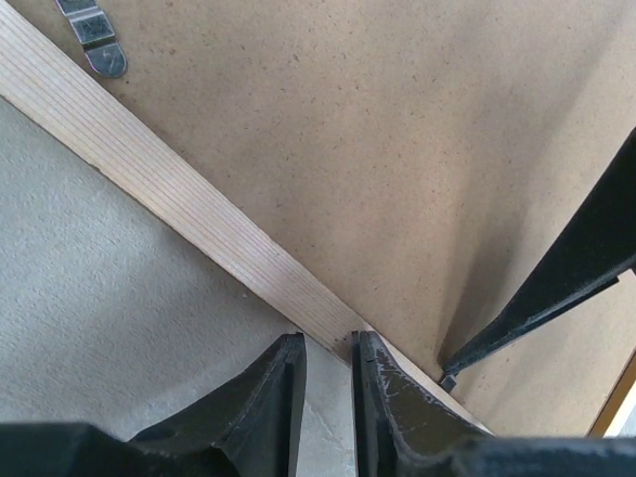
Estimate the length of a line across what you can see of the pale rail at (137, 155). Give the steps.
Actual span ≈ 1.5 cm
Edges: (115, 184), (154, 134)
Span in pixels = √((154 - 115)² + (184 - 134)²) = 63 px
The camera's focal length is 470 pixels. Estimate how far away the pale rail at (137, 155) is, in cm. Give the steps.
Depth = focal length · actual span / span in pixels = 470 · 1.5 / 63 = 11.2 cm
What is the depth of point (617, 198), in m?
0.11
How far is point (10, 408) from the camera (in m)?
0.12
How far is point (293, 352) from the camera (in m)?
0.12
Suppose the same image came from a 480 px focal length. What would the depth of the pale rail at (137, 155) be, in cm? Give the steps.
Depth = focal length · actual span / span in pixels = 480 · 1.5 / 63 = 11.4 cm
